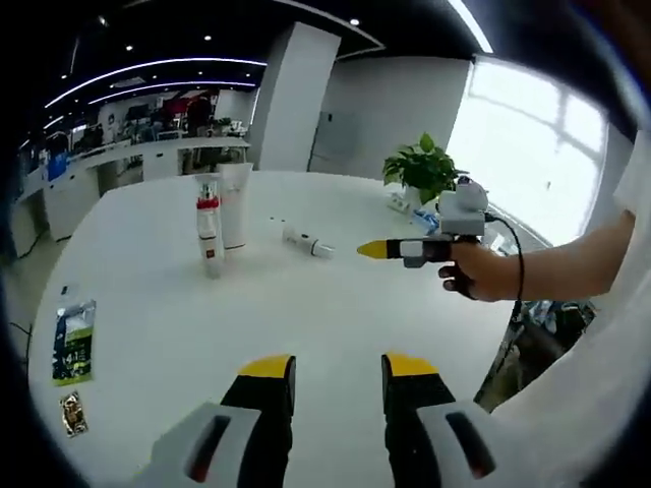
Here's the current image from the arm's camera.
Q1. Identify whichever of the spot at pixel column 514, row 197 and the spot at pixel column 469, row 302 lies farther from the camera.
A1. spot at pixel column 514, row 197

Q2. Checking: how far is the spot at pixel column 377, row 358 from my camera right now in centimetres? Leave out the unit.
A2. 28.3

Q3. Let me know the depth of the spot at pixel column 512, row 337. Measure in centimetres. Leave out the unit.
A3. 139.8

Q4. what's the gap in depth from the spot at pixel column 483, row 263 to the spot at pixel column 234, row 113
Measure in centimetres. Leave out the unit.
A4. 419.4

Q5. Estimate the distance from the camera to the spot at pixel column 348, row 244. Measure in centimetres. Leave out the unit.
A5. 54.0

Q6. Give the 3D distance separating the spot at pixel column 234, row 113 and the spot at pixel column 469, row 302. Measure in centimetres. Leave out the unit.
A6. 648.4

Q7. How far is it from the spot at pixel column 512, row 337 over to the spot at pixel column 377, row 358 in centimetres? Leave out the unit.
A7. 202.5

